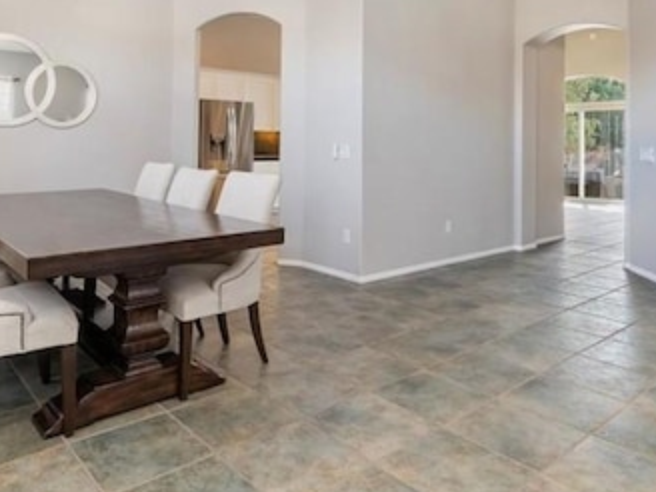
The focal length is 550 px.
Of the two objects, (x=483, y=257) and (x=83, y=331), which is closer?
(x=83, y=331)

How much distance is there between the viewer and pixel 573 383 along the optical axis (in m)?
2.92

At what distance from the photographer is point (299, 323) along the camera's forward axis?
371 centimetres

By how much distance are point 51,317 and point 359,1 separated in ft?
11.6

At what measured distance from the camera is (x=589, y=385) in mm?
2897

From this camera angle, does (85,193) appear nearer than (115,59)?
Yes

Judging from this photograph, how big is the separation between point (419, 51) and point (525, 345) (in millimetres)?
2901

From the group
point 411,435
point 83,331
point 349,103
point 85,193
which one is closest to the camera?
point 411,435

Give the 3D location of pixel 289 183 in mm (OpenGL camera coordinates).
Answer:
(-382, 625, -5263)

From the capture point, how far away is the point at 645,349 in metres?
3.43

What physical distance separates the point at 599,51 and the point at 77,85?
9.87 meters

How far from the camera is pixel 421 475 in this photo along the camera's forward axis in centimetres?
210

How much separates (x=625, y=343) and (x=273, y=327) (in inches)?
84.2

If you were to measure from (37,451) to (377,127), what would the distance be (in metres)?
3.52

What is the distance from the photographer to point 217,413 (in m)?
2.49

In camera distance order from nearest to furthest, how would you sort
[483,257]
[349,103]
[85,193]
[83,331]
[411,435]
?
[411,435]
[83,331]
[85,193]
[349,103]
[483,257]

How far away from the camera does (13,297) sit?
7.41 feet

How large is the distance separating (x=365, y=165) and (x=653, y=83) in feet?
8.94

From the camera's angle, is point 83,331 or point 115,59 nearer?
point 83,331

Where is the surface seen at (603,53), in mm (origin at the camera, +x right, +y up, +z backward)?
(5325, 3789, -10622)

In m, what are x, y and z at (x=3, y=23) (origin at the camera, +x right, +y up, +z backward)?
(-2.69, 1.85, -4.25)

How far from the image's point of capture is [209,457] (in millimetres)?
2154

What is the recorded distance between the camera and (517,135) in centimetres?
630
